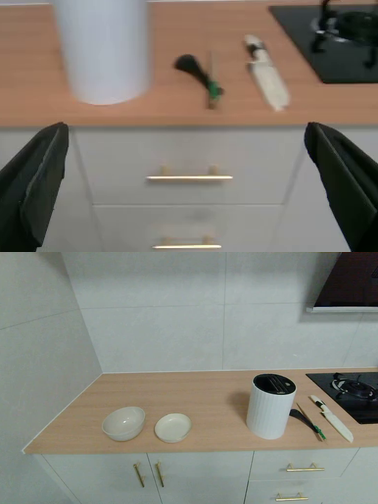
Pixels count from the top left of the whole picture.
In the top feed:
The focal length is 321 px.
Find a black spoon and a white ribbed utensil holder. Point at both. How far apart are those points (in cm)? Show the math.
Black spoon: at (195, 72), depth ≈ 56.6 cm
White ribbed utensil holder: at (101, 29), depth ≈ 43.3 cm
Offset in the image plane ≈ 14.3 cm
Depth offset = 56.6 - 43.3 = 13.3 cm
Total distance = √(offset in the image plane² + depth offset²) = √(14.3² + 13.3²) = 19.5 cm
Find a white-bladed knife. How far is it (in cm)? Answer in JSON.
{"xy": [266, 72], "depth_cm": 56.1}
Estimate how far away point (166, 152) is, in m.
0.545
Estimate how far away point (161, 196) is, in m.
0.624
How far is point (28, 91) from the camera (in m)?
0.540
